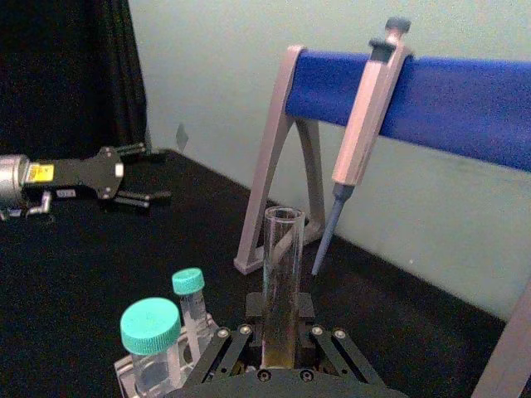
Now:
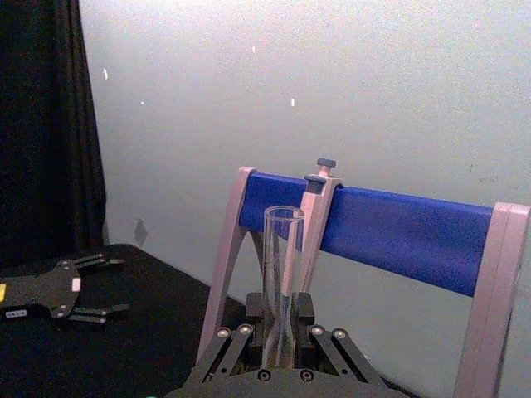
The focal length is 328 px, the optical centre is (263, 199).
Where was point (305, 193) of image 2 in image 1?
[368, 64]
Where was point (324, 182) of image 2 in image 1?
[393, 48]
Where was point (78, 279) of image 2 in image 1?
[121, 166]
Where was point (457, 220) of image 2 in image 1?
out of view
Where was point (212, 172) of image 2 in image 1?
[256, 67]
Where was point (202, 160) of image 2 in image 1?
[244, 53]
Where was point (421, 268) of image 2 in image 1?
[504, 149]
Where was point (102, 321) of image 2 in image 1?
[146, 205]
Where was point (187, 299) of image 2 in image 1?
[227, 199]
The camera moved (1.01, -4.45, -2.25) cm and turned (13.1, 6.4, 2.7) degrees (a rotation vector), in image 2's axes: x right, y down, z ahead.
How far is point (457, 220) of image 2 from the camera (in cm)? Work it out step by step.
Match in image 1: out of view, so can't triangulate
Depth by eye ≈ 25.1 cm
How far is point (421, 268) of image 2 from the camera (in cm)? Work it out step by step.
Match in image 1: (504, 149)
Lens distortion: small
Without the rotation = (504, 149) rotated by (-13.1, -6.4, -2.7) degrees = (449, 216)
Shift in y = 216 - 268 = -52 px
Pixels from centre = 216 - 199 = 17 px
Depth = (focal length * move down - pixels from centre * move ahead) / shift = (328 * (-4.45) - 17 * (-2.25)) / (-52) = (-1459.6 - (-38.25)) / (-52) = -1421.35 / (-52) = 27.3 cm
